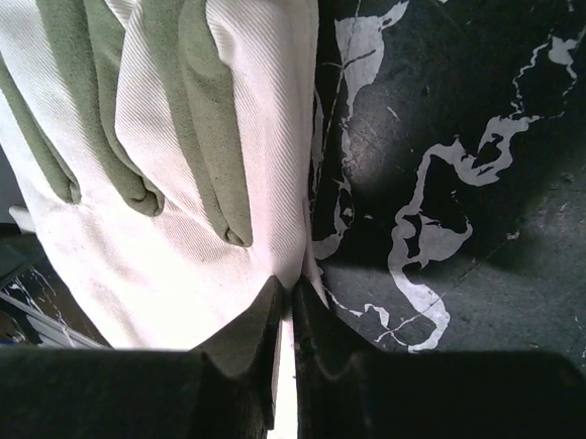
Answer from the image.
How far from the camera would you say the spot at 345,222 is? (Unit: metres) Depth: 0.138 m.
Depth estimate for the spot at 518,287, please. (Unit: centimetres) It's roughly 12.0 cm from the lens.
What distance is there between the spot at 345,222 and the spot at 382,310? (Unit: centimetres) Best guess: 4.1 cm.
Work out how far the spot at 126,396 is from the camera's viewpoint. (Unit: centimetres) Roughly 3.1 cm from the viewpoint.
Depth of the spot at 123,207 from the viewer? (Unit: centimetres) Somewhere near 17.0 cm.
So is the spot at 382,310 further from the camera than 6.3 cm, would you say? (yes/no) Yes
